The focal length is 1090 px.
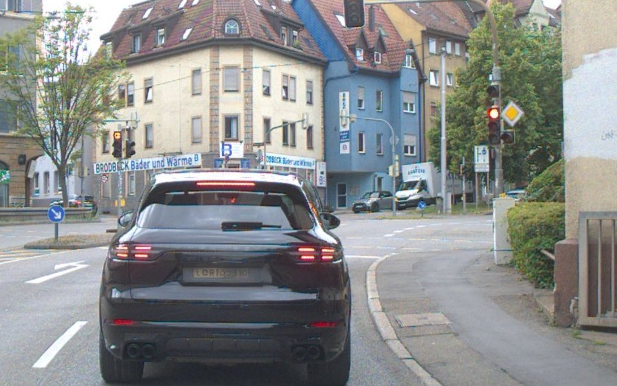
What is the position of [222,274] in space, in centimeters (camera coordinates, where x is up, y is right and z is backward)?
(-55, -61, -771)

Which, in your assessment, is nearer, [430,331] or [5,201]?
[430,331]

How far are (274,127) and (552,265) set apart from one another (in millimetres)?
58585

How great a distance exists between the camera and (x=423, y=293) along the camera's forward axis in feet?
47.0

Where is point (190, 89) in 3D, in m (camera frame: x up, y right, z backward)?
(6.91, -8.30, -75.73)

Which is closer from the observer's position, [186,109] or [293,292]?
[293,292]

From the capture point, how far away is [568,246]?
11483 mm

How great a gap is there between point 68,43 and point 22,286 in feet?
132

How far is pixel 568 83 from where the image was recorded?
1152 cm

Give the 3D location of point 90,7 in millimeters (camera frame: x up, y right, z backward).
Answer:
(9476, -11640, -57366)

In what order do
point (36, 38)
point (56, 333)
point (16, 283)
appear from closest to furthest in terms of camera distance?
point (56, 333), point (16, 283), point (36, 38)

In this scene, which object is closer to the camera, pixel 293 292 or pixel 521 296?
pixel 293 292

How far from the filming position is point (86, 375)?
894 cm

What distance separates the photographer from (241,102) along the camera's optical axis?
74040 mm

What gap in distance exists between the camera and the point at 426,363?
9901mm

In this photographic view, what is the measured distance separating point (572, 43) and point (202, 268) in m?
5.55

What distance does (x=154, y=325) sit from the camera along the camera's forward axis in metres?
7.77

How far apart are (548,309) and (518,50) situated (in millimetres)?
58362

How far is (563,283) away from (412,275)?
18.6 feet

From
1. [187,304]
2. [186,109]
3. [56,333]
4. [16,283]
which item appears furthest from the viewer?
[186,109]

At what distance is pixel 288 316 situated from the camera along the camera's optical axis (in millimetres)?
7715

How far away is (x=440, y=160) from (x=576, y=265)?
62.7 meters

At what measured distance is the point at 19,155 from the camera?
6120cm
